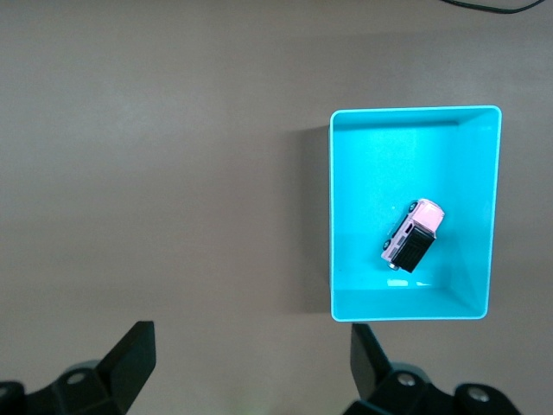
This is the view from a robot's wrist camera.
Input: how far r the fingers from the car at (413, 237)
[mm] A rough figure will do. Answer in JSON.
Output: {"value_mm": 406}
